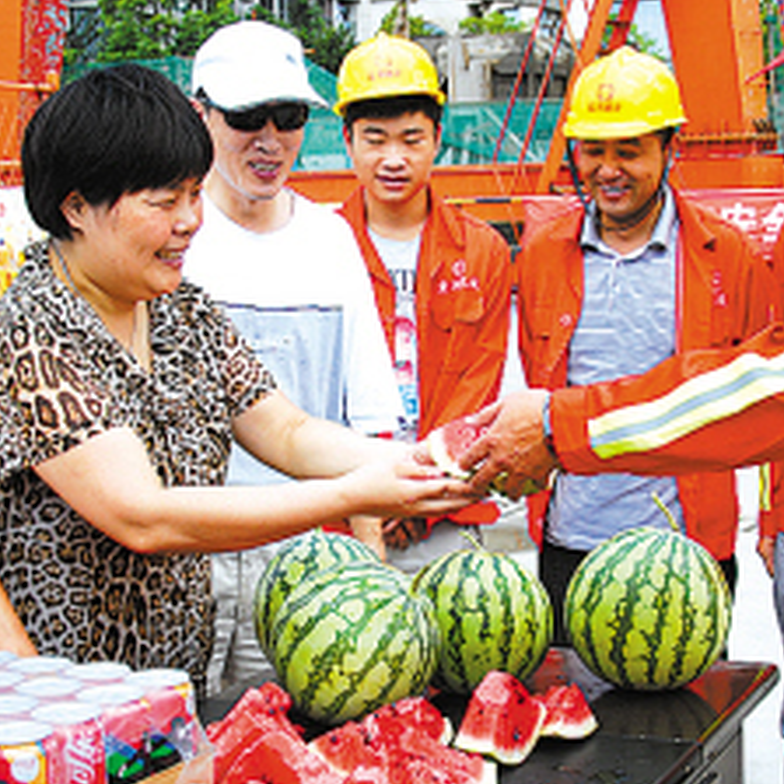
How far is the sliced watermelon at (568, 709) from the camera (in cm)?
284.4
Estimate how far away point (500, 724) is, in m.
2.727
